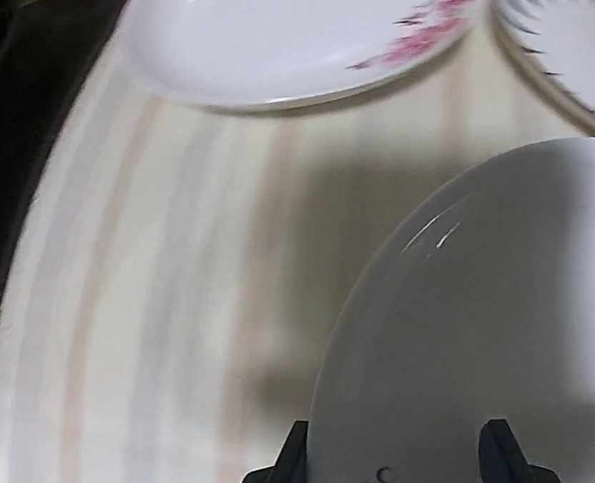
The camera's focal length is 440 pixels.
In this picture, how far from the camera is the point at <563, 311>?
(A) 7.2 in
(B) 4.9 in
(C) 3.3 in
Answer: (B)
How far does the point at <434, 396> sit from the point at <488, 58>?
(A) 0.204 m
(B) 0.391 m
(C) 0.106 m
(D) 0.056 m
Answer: (A)
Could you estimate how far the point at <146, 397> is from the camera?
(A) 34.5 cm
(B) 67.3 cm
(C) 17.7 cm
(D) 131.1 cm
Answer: (C)
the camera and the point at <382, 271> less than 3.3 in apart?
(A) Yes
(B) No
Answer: (B)
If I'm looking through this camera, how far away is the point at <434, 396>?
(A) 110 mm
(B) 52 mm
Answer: (A)
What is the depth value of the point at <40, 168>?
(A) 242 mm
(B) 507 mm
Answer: (A)
